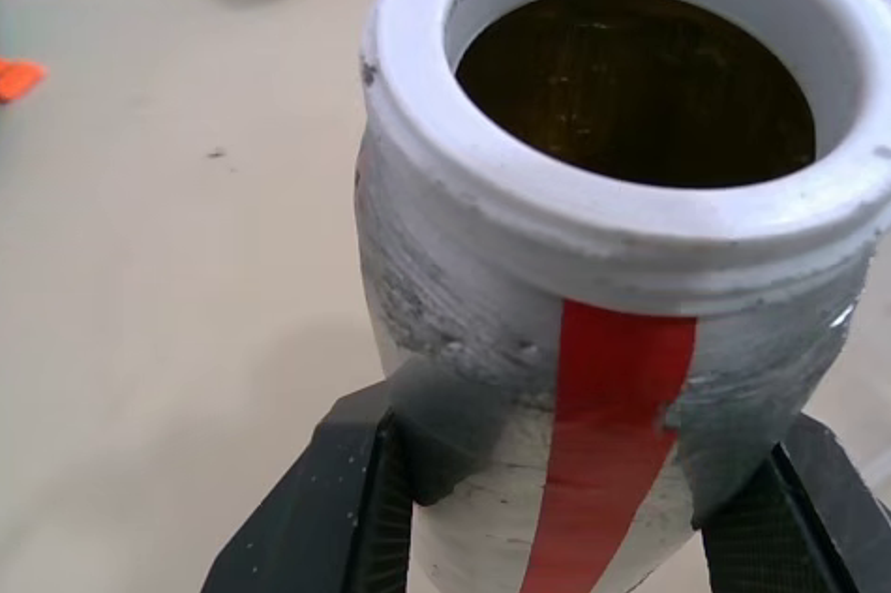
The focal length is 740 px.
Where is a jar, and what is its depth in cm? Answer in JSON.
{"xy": [653, 119], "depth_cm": 7.5}
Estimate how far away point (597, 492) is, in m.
0.068
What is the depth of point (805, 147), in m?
0.065
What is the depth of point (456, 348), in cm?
6.0
